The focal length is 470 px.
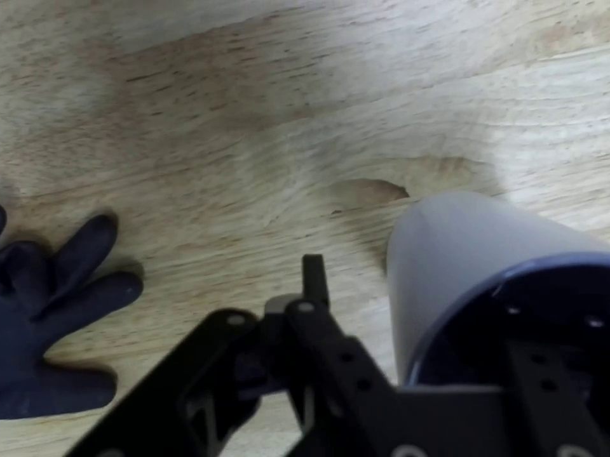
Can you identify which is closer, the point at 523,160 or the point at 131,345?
the point at 523,160

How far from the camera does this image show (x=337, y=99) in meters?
0.230

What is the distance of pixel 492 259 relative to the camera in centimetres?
12.5

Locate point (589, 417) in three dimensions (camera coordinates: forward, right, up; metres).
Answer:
(0.079, 0.048, -0.032)

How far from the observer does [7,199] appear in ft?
0.839

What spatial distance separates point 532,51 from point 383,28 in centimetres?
6.9

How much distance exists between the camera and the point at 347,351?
0.099 metres

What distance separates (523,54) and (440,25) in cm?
4.1

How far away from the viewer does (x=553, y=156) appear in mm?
229

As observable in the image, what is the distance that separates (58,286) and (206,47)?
0.486ft

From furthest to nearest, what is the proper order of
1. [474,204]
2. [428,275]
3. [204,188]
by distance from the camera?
1. [204,188]
2. [474,204]
3. [428,275]

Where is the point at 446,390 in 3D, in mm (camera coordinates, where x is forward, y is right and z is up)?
(98, 30, -34)

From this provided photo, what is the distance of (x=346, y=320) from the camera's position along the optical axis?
26.0 centimetres

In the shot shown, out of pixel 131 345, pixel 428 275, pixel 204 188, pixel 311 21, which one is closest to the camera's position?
pixel 428 275

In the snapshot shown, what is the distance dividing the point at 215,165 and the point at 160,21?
73mm

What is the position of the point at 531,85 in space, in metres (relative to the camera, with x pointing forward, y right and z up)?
(0.222, 0.107, 0.068)

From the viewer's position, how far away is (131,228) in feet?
0.836

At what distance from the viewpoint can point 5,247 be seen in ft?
0.815

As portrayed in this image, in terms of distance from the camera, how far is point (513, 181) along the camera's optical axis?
23.4 centimetres

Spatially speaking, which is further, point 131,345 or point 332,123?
point 131,345

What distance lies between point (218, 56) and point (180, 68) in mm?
21

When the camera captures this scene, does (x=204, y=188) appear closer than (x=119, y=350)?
Yes

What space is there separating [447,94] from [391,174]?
0.046 meters
